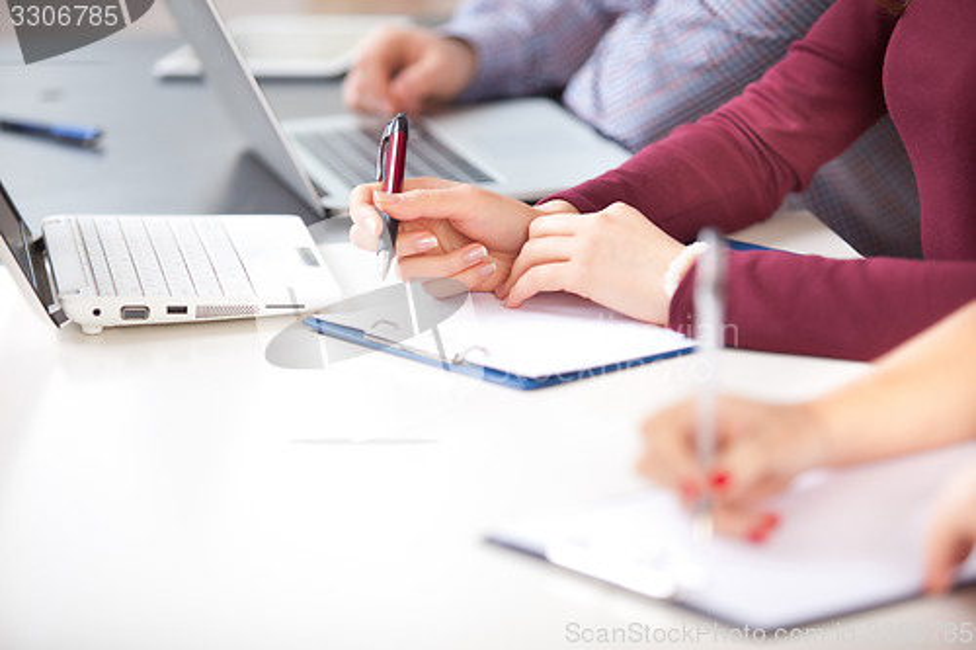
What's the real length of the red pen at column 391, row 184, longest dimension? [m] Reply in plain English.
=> It measures roughly 0.14 metres.
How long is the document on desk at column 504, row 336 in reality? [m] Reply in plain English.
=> I'd put the document on desk at column 504, row 336 at 0.31 metres.
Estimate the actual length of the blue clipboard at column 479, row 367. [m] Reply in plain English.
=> Best guess, 0.30 metres.
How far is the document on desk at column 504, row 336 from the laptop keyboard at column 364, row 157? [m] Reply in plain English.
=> 0.58 metres
